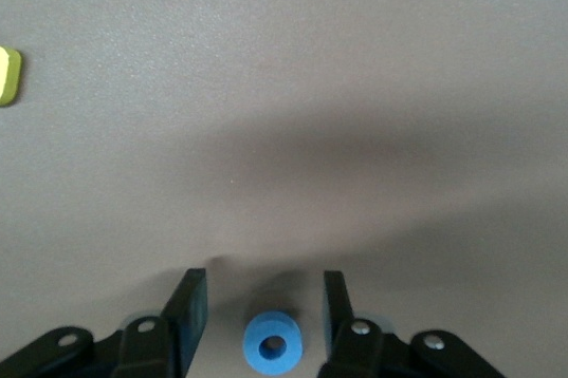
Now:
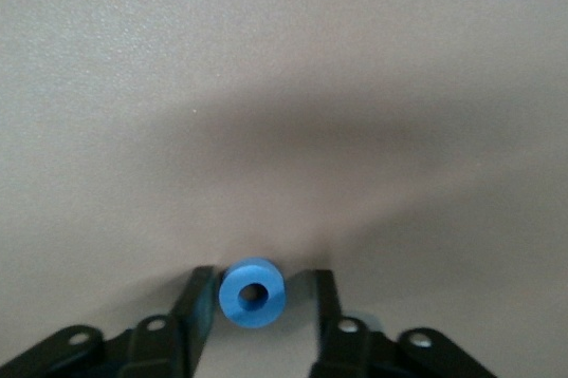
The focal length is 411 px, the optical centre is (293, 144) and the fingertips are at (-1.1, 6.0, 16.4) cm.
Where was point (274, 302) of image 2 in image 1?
[291, 353]
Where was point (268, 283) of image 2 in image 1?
[286, 336]
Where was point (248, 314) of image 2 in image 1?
[267, 362]
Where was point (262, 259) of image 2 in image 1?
[281, 311]
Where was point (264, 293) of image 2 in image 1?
[283, 344]
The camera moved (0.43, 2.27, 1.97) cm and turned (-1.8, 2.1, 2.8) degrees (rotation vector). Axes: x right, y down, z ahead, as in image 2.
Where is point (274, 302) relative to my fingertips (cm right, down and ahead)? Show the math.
Match in image 1: (291, 353)
Lens distortion: small
Corrected for the turn = (291, 353) rotated by (1.8, -2.1, -2.8) degrees = (286, 337)
Parallax in y = 337 − 302 = 35 px
Pixels from centre = 337 − 144 = 193 px
Depth = (focal length × move down − pixels from centre × move ahead) ÷ parallax = (411 × 2.27 − 193 × 1.97) ÷ 35 = (932.97 − 380.21) ÷ 35 = 552.76 ÷ 35 = 15.8 cm
Right of the camera = (x − centre x) × depth ÷ focal length = (274 − 293) × 15.8 ÷ 411 = -0.7 cm
Down from the camera = (y − centre y) × depth ÷ focal length = (302 − 144) × 15.8 ÷ 411 = 6.1 cm
From the fingertips = (right, down, depth) − fingertips = (-0.7, 6.1, 15.8) − (-1.1, 6.0, 16.4) = (0.4, 0.1, -0.6) cm
Would the fingertips close on that exact spot? yes
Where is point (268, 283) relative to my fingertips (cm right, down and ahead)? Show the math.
Match in image 1: (286, 336)
Lens distortion: small
Corrected for the turn = (286, 336) rotated by (1.8, -2.1, -2.8) degrees = (280, 321)
Parallax in y = 321 − 283 = 38 px
Pixels from centre = 321 − 144 = 177 px
Depth = (focal length × move down − pixels from centre × move ahead) ÷ parallax = (411 × 2.27 − 177 × 1.97) ÷ 38 = (932.97 − 348.69) ÷ 38 = 584.28 ÷ 38 = 15.4 cm
Right of the camera = (x − centre x) × depth ÷ focal length = (268 − 293) × 15.4 ÷ 411 = -0.9 cm
Down from the camera = (y − centre y) × depth ÷ focal length = (283 − 144) × 15.4 ÷ 411 = 5.2 cm
From the fingertips = (right, down, depth) − fingertips = (-0.9, 5.2, 15.4) − (-1.1, 6.0, 16.4) = (0.2, -0.8, -1.0) cm
Would the fingertips close on that exact spot? yes
